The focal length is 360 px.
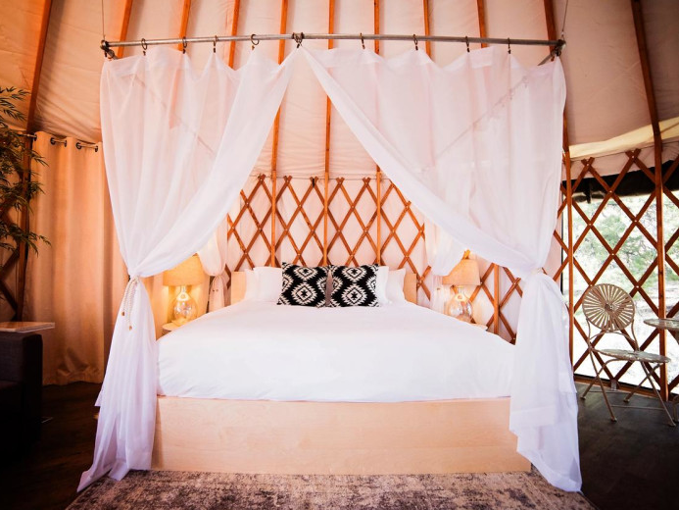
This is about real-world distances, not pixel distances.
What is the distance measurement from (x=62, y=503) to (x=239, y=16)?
3.45m

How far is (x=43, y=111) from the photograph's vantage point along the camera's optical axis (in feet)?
9.17

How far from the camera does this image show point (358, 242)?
157 inches

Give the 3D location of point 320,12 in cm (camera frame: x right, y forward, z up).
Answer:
(-16, 307, 207)

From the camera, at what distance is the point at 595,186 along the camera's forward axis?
3507 millimetres

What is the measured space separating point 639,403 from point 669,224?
158 centimetres

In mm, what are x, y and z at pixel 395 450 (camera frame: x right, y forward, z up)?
(248, 1635, -878)

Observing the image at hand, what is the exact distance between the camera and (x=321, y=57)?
1733mm

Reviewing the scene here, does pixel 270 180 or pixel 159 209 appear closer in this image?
pixel 159 209

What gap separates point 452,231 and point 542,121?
648 mm

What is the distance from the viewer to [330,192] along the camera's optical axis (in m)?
4.07

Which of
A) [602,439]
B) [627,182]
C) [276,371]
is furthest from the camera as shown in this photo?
[627,182]

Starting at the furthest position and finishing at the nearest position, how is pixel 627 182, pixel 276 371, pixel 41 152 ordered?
pixel 627 182 > pixel 41 152 > pixel 276 371

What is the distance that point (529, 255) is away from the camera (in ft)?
5.52

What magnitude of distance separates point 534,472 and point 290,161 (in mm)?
3275

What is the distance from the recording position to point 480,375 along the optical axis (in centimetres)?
168

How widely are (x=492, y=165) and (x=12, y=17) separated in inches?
127

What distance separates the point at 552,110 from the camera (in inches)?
68.0

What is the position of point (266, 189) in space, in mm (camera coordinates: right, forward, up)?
(-812, 3933, 715)

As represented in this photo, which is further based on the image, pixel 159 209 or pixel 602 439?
pixel 602 439

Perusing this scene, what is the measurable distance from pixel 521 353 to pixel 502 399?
235mm

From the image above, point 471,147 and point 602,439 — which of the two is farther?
point 602,439

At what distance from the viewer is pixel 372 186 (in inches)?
161
